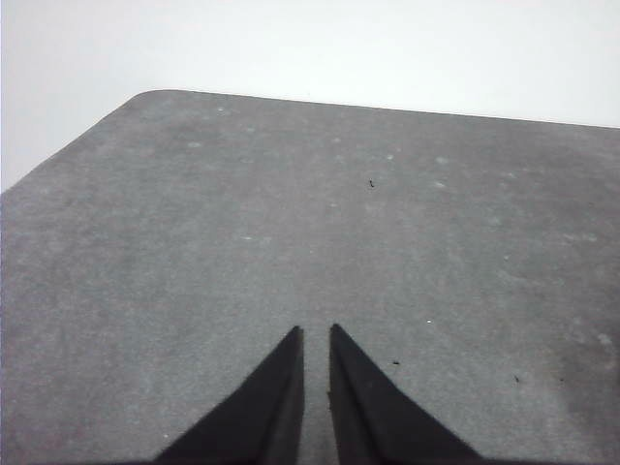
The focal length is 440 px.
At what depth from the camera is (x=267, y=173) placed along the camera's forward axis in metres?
0.476

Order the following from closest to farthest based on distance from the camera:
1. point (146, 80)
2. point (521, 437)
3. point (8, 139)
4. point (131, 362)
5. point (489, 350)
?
1. point (521, 437)
2. point (131, 362)
3. point (489, 350)
4. point (146, 80)
5. point (8, 139)

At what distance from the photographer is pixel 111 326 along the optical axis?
277 millimetres

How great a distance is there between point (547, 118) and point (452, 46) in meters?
0.200

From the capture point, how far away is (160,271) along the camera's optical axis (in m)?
0.325

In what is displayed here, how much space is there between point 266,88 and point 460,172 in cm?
33.9

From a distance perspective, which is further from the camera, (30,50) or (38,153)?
(38,153)

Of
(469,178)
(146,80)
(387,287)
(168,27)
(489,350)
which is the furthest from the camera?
(146,80)

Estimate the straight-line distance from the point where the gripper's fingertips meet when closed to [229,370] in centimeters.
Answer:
15.1

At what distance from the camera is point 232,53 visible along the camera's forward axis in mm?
664

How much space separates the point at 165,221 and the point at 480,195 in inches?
12.66

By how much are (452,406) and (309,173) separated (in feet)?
0.982

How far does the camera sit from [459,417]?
0.792 ft

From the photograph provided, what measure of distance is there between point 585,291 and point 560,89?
18.14 inches

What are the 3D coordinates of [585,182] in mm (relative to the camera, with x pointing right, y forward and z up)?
(316, 521, 60)

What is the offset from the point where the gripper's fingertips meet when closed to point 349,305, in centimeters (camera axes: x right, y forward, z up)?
(2.2, 18.7, -2.2)

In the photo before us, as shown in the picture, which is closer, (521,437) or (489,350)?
(521,437)

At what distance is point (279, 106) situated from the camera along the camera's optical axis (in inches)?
26.57

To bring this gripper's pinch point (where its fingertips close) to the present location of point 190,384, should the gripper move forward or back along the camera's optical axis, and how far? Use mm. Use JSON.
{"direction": "forward", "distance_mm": 123}

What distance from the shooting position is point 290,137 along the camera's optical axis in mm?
572

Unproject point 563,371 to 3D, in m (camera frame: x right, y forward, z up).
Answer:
(0.153, 0.274, -0.086)

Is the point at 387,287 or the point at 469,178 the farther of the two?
the point at 469,178

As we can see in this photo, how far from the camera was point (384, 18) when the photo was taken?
0.633 metres

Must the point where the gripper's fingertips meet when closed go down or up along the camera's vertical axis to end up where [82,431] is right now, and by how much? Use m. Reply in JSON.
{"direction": "down", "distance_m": 0.068}

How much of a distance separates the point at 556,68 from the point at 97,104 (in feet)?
2.345

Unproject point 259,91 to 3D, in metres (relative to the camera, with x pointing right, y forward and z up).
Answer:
(-0.091, 0.693, 0.223)

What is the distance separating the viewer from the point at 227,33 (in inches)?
25.53
